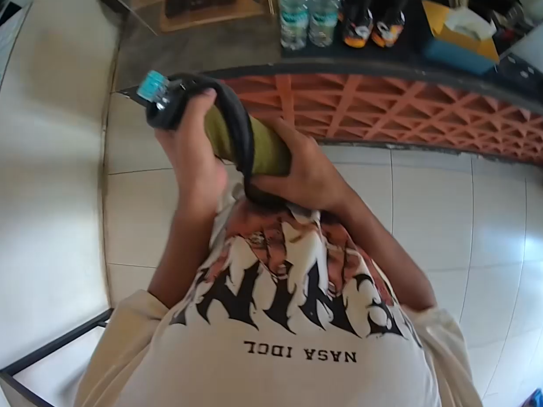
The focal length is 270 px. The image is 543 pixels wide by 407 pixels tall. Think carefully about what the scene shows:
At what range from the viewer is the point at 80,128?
1122mm

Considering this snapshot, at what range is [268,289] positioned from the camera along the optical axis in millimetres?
218

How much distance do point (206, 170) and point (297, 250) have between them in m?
0.124

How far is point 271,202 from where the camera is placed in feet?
1.191

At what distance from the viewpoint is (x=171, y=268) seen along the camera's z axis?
32.3cm

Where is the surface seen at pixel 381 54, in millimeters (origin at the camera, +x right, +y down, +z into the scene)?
(266, -354, 528)

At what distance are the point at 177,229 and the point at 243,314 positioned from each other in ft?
0.497

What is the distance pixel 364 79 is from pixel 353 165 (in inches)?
35.76

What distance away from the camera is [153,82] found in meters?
0.239

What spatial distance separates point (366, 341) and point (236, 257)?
0.147m

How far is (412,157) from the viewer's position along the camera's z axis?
1451 millimetres

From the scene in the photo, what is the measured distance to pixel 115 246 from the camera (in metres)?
1.569

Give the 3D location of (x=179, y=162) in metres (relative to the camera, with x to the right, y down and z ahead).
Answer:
(-0.097, -0.045, 0.272)

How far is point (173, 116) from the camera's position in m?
0.252

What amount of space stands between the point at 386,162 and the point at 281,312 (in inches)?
56.02

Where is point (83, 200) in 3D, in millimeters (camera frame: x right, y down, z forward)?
(-994, -33, 1183)

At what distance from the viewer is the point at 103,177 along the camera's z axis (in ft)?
5.200
